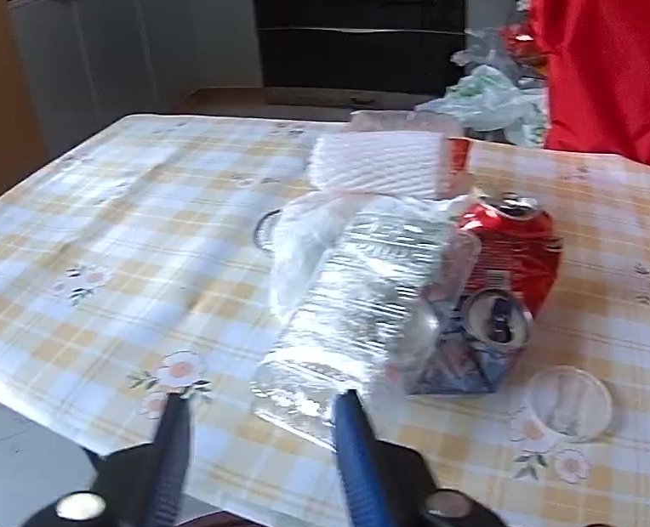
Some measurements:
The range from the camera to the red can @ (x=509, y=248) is 39.5 cm.
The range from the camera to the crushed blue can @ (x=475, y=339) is 35.3 cm.
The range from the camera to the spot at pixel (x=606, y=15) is 54.2 cm.
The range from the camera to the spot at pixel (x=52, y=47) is 141.7 cm.
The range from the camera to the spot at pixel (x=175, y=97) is 216.9 cm.
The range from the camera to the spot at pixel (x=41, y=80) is 140.7 cm.
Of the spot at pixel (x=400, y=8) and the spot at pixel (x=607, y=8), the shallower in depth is the spot at pixel (x=607, y=8).
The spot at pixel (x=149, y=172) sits 68.7 cm from the camera.
